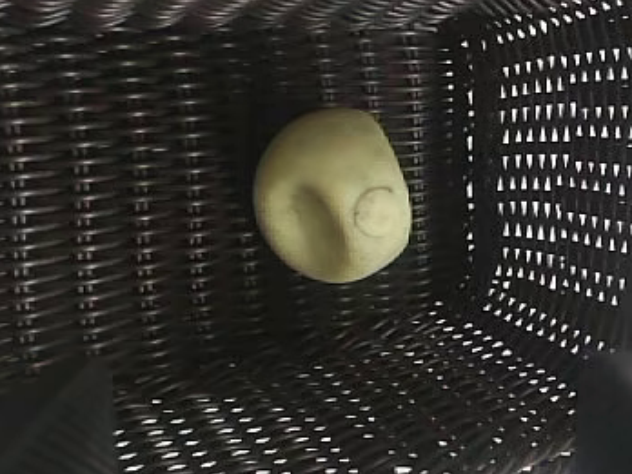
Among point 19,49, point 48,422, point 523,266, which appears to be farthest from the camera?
point 523,266

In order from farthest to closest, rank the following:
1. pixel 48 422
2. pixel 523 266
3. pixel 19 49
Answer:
1. pixel 523 266
2. pixel 19 49
3. pixel 48 422

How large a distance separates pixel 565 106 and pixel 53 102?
190 mm

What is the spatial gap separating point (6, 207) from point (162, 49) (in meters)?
0.075

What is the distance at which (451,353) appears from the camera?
0.377 m

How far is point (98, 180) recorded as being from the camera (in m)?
0.321

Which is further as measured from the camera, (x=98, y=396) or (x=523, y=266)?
(x=523, y=266)

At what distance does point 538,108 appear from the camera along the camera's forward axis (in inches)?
14.64

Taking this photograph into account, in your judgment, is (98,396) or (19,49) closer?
(98,396)

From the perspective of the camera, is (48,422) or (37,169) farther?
(37,169)

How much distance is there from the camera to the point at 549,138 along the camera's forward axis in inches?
14.61

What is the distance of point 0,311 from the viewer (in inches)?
12.08

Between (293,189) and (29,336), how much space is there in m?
0.100

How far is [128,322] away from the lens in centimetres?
33.4

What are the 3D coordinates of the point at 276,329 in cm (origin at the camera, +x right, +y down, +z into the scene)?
(-1.5, 3.6, 36.8)

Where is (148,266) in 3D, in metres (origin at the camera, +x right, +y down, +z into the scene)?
(-0.059, 0.010, 0.335)

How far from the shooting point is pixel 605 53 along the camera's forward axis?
341 millimetres

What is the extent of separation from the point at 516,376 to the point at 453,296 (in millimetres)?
61

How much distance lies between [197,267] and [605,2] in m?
0.176

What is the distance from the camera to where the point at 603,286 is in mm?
362

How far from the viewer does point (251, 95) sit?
0.348m

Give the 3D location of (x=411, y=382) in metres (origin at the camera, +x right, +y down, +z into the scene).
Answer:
(0.036, 0.055, 0.357)

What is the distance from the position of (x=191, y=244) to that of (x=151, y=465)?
0.081 meters
